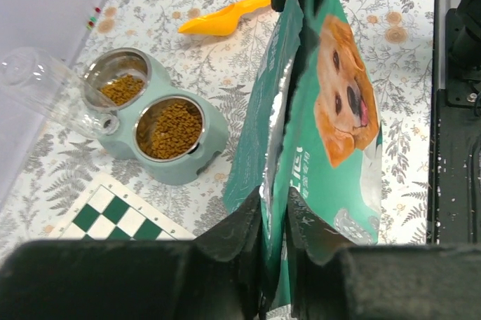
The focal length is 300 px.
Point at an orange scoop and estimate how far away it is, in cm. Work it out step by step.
Location: (217, 24)
Opposite edges: (223, 9), (232, 32)
Size in pixels = sqrt((232 - 223)**2 + (32 - 9)**2) = 25 px
Physical size ~ 4.4 cm
Depth = focal length * physical size / size in pixels = 300 * 4.4 / 25 = 52.8 cm
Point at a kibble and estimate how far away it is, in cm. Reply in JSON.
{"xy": [178, 127], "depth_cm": 51.0}
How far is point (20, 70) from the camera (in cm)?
34.4
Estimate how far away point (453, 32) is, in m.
0.521
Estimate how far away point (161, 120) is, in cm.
51.5
